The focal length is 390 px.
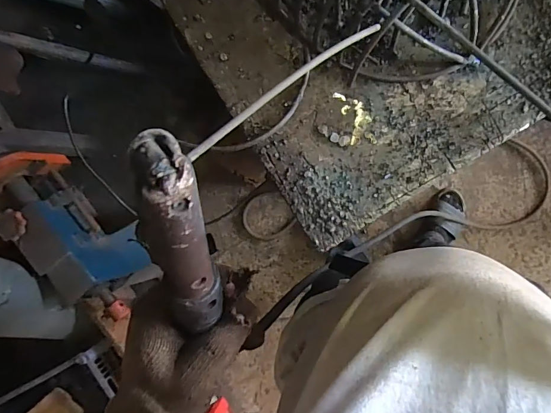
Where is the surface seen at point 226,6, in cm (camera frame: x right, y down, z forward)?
(-4.3, -18.3, 35.4)

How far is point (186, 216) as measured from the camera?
202 mm

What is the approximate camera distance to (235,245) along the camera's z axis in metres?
1.338

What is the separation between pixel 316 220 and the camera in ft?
1.159

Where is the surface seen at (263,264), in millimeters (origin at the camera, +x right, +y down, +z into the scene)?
(-31, 183, 1317)

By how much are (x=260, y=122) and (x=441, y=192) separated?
38.20 inches

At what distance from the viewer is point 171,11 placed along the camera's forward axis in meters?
0.362

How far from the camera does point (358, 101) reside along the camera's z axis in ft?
1.121

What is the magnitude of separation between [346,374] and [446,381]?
6.0 centimetres

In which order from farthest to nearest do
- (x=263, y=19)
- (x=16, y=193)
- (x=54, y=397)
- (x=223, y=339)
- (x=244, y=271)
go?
(x=54, y=397) > (x=16, y=193) > (x=263, y=19) > (x=244, y=271) > (x=223, y=339)

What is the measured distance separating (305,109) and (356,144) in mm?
56

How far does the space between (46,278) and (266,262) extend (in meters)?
0.591

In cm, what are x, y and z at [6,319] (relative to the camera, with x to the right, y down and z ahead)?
(-58.8, 24.6, 98.9)

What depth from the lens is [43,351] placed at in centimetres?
154.7

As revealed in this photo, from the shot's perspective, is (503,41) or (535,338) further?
(503,41)

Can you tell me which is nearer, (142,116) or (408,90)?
(408,90)

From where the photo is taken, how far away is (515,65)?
0.315m

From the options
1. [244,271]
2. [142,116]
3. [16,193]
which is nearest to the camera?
[244,271]

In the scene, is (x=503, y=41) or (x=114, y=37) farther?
(x=114, y=37)

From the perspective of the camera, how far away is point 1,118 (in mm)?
1048

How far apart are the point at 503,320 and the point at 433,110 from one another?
7.15 inches

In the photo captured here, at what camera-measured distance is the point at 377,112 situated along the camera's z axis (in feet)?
1.114

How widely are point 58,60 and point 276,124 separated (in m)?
0.973
